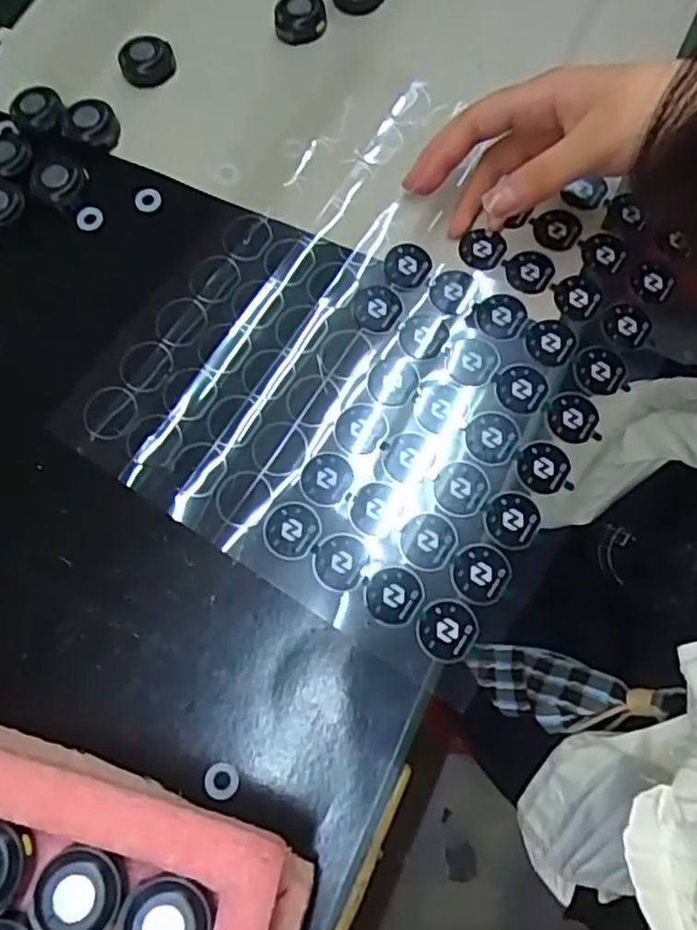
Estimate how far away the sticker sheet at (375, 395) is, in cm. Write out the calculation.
Endpoints: (608, 181), (311, 609)
Real span ≈ 25.8 cm
Apparent span = sqrt((608 - 311)^2 + (609 - 181)^2) = 521 px
Focal length ≈ 680 px
Distance = focal length * real span / apparent span = 680 * 25.8 / 521 = 33.7 cm
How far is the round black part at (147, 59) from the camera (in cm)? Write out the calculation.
Endpoints: (118, 62), (176, 62)
Real span ≈ 3.3 cm
Apparent span = 176 - 118 = 58 px
Distance = focal length * real span / apparent span = 680 * 3.3 / 58 = 38.7 cm
